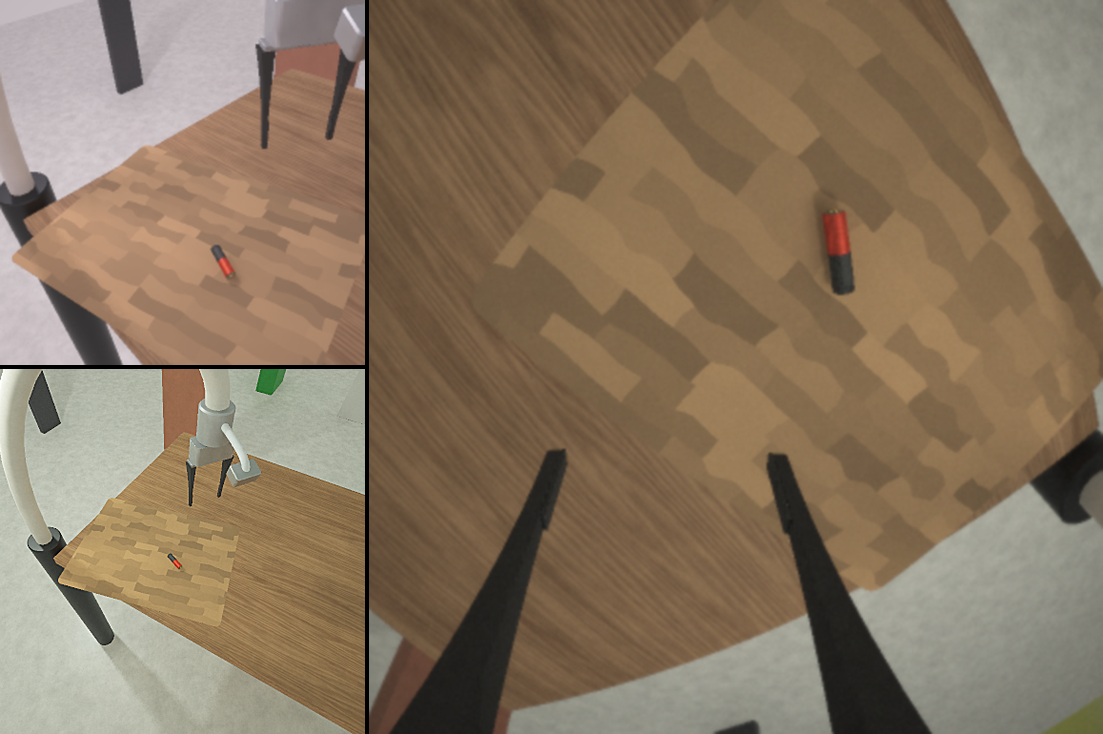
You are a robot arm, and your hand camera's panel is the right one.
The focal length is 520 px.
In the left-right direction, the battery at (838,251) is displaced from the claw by 9.9 cm right.
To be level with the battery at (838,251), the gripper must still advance 13.4 cm.
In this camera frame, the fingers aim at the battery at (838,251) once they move up.
